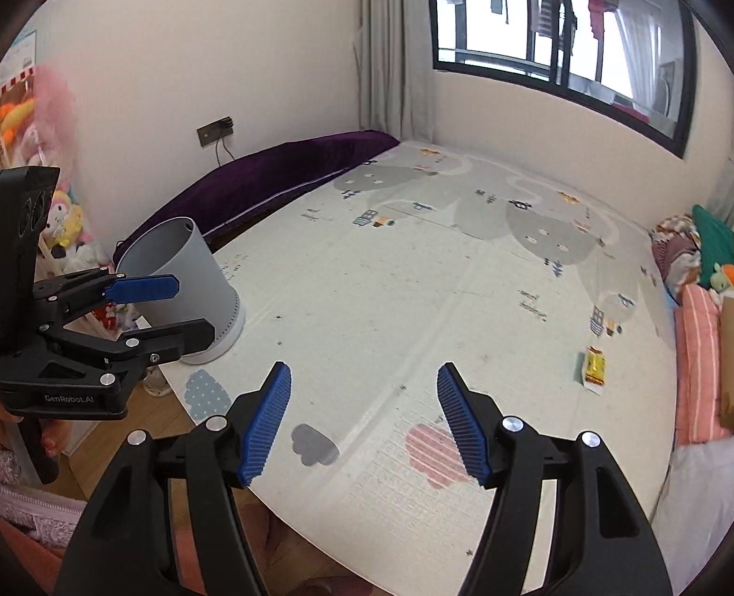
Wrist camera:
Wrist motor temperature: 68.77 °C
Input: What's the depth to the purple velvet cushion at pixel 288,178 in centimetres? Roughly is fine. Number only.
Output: 113
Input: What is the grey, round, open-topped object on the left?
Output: It looks like a bin, tilted in the view.
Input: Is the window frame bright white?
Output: No, the window frame is dark.
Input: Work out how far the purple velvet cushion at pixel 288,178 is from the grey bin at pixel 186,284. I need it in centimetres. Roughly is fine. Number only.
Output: 80
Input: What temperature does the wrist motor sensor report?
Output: The wrist motor sensor reports 68.77 °C.
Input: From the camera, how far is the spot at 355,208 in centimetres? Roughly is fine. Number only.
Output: 103
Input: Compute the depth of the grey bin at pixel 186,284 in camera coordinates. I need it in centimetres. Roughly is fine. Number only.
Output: 49
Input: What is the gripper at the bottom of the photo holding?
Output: Nothing, its jaws are empty.
